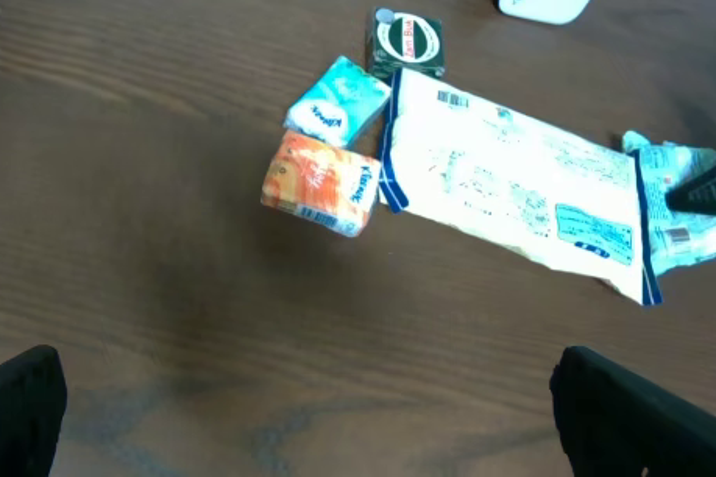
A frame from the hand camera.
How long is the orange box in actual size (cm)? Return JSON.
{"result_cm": 7.4}

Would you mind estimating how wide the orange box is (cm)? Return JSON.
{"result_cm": 5.3}

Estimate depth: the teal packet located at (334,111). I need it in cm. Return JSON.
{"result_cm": 37.0}

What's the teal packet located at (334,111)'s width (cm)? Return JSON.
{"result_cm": 4.9}

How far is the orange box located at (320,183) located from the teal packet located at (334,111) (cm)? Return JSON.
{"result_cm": 6.0}

